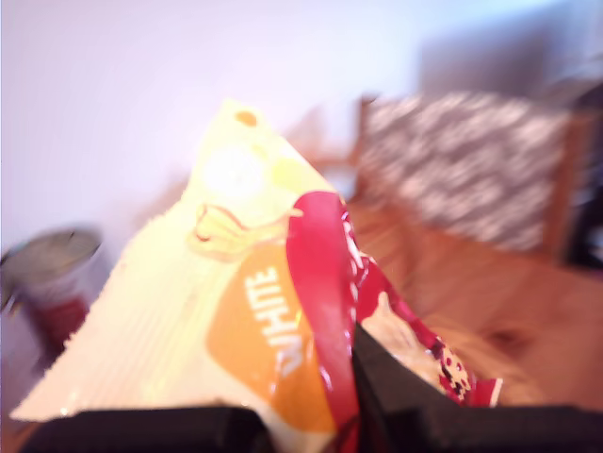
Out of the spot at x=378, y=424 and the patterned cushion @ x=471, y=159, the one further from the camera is the patterned cushion @ x=471, y=159.
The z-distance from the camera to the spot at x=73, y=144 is 18.7 inches.
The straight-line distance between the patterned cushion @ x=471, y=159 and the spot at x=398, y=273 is 6.8 inches.
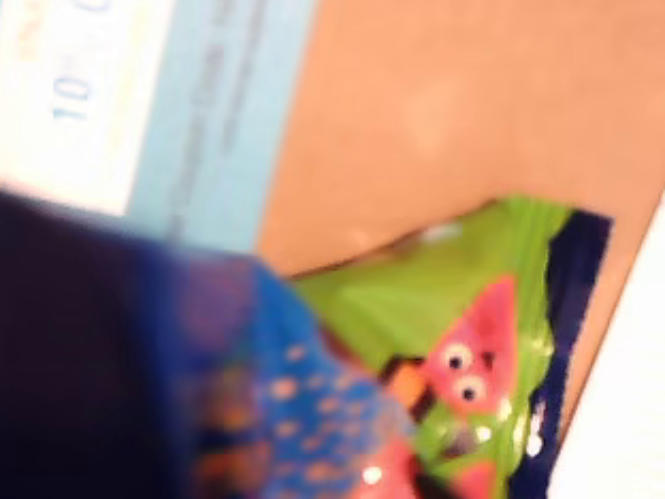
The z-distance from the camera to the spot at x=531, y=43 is 5.5 inches.
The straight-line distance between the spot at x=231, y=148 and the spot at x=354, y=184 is 0.7 inches.
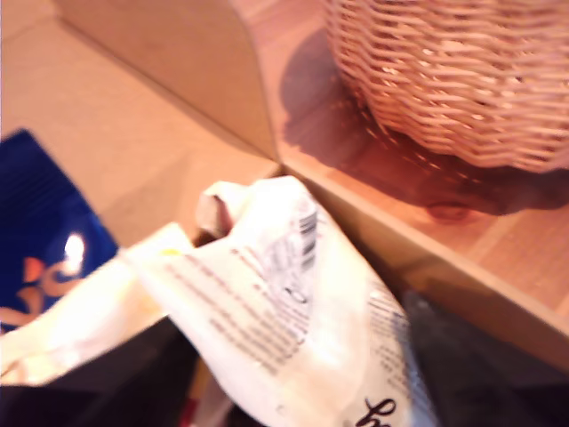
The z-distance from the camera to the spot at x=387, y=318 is 5.4 inches.
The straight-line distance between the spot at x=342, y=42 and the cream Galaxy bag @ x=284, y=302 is 6.9 inches.
